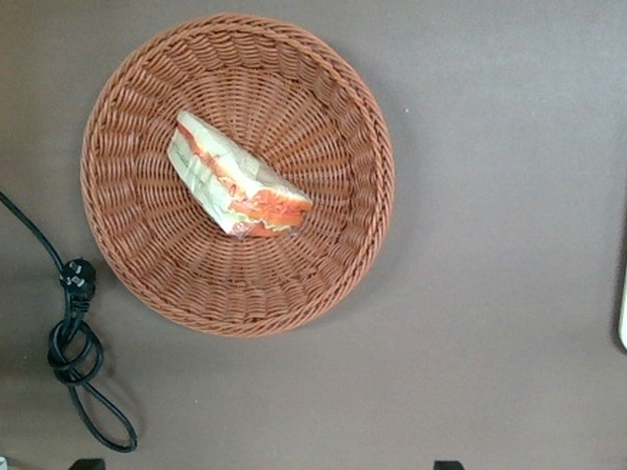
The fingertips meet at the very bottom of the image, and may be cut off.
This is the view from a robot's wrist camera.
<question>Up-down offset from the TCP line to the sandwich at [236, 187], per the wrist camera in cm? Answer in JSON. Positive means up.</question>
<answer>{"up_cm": 9}</answer>
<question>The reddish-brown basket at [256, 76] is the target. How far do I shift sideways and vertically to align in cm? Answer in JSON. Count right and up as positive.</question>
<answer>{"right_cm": -4, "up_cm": 19}</answer>
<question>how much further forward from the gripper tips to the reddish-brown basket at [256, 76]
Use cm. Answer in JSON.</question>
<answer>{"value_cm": 40}</answer>
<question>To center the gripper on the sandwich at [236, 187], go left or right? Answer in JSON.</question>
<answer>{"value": "left"}</answer>
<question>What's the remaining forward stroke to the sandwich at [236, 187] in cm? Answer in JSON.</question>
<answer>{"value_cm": 30}</answer>
